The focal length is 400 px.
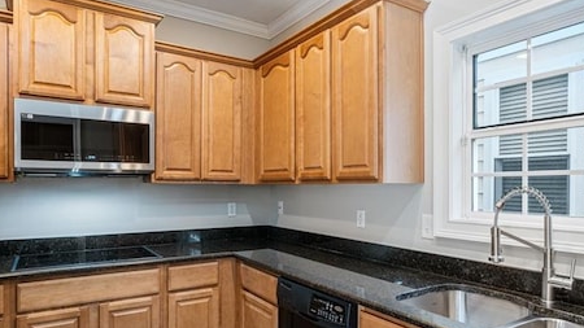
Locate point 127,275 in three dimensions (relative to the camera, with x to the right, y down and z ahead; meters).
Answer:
(-0.97, 0.66, 2.35)

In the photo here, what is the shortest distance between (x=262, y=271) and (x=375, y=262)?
0.68 meters

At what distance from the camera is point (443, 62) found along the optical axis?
82.4 inches

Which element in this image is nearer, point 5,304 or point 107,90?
point 5,304

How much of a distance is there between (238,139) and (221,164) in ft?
0.78

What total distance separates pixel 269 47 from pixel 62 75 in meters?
1.78

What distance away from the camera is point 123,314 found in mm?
2325

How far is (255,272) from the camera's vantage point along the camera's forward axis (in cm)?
244

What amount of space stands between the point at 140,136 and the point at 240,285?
117 cm

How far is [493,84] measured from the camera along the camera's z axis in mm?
2022

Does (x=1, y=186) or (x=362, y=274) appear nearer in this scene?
(x=362, y=274)

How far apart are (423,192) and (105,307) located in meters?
1.91

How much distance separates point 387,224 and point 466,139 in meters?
0.67

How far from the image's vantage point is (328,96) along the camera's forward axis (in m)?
2.36

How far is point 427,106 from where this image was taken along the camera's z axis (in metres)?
2.17

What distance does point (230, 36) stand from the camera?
3.47 m

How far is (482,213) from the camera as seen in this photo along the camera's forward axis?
2.00m

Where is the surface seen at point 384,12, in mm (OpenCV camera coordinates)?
(472, -766, 2056)

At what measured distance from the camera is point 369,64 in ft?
6.88

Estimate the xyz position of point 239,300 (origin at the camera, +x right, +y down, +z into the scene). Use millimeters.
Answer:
(-347, 905, 2619)

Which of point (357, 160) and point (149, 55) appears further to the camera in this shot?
point (149, 55)
